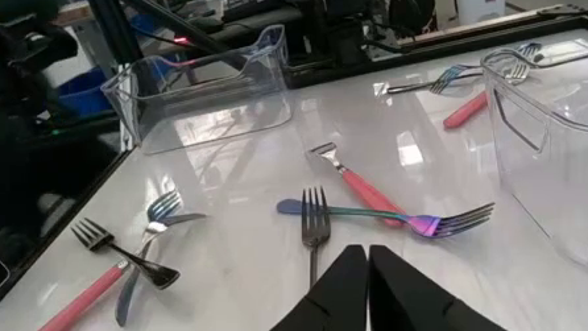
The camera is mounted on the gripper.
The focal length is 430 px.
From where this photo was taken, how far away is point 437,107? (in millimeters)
530 millimeters.
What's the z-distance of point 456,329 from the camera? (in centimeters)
6.2 centimeters.
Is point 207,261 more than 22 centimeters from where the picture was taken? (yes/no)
Yes.
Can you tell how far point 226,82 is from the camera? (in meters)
0.763 meters.
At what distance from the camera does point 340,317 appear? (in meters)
0.067 meters.
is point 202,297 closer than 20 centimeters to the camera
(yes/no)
No.
